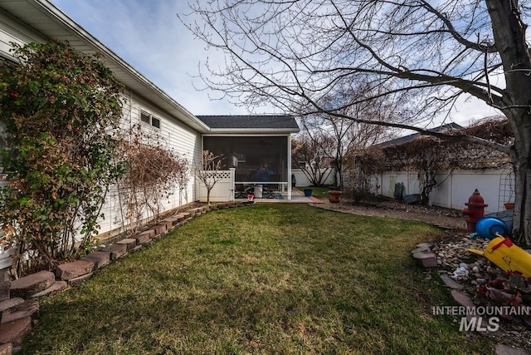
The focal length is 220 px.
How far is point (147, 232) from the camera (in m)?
3.94
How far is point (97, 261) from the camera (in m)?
2.85
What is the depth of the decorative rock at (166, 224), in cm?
464.5
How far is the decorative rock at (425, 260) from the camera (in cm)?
280.7
